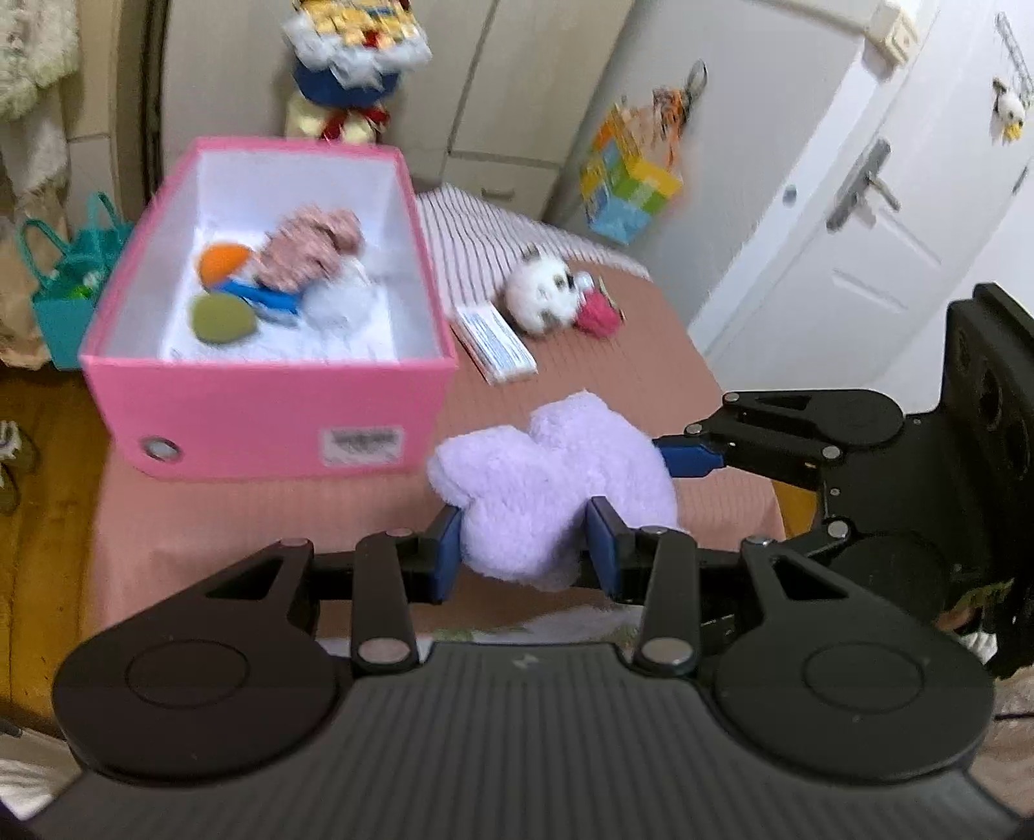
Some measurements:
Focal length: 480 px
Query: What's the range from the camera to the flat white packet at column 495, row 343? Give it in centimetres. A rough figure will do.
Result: around 40 centimetres
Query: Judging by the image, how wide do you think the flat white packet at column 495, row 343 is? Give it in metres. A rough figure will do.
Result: around 0.04 metres
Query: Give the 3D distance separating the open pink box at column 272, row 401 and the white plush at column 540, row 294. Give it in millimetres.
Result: around 263 millimetres
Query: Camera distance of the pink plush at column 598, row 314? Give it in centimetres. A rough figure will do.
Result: around 47 centimetres
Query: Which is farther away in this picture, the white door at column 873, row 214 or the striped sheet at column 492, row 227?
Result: the white door
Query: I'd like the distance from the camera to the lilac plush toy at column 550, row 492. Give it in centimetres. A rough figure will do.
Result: around 15 centimetres
